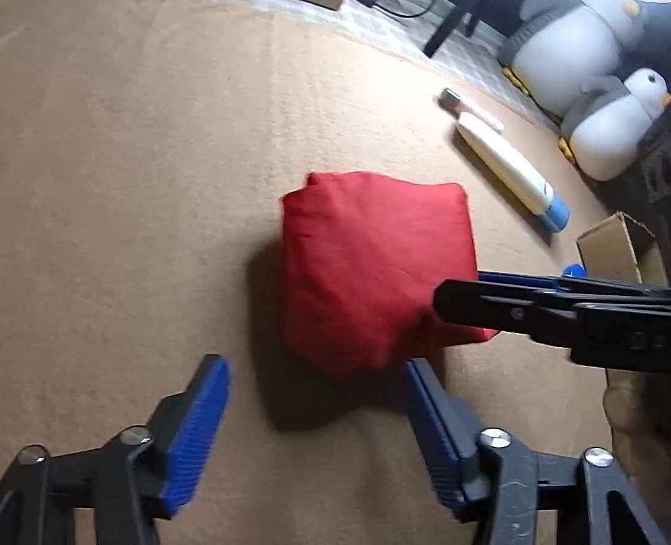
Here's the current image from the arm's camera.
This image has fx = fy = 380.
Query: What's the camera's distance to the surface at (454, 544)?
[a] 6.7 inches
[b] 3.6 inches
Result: [a] 6.7 inches
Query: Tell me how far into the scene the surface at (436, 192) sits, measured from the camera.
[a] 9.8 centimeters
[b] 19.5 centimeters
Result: [b] 19.5 centimeters
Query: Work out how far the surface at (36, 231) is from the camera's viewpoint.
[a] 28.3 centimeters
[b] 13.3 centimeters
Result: [b] 13.3 centimeters
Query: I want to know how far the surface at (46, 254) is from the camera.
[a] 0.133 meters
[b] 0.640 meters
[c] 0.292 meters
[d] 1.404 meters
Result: [a] 0.133 meters
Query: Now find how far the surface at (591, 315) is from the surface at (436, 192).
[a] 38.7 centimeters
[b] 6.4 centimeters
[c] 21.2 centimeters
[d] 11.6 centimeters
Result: [d] 11.6 centimeters
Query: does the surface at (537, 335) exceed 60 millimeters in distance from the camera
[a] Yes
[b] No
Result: [a] Yes
